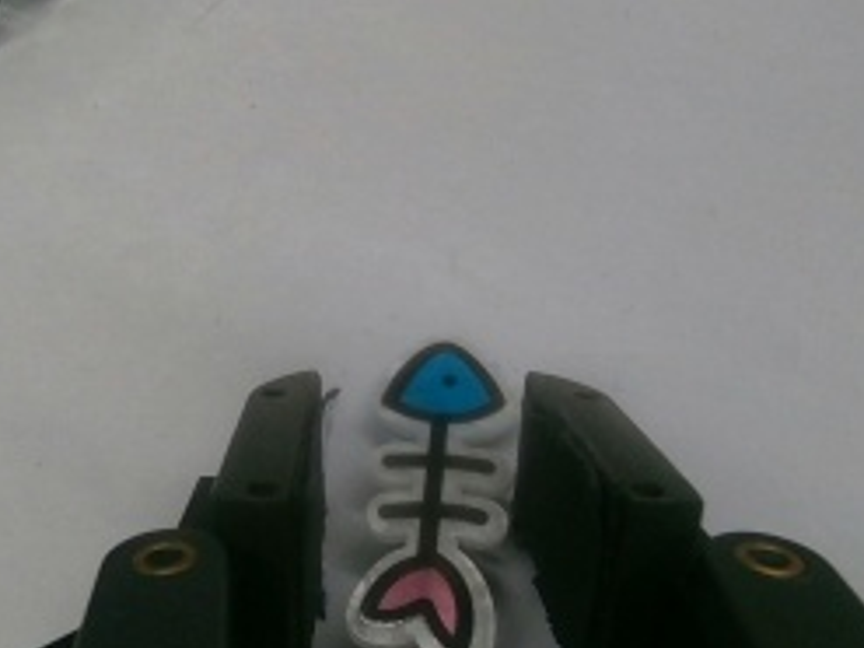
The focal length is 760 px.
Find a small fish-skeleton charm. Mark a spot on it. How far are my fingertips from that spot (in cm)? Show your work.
Where the fingertips would meet: pixel (422, 461), depth ≈ 11.2 cm
Small fish-skeleton charm: pixel (421, 597), depth ≈ 8.4 cm
Ahead = object depth - fingertip depth = 8.4 - 11.2 = -2.8 cm
Right of the fingertips ≈ -0.2 cm
Down from the fingertips ≈ 1.3 cm
Total distance = √(ahead² + right² + down²) = √((-2.8)² + (-0.2)² + 1.3²) = 3.1 cm
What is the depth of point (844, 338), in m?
0.127
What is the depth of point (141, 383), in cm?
11.9
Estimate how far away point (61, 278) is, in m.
0.128
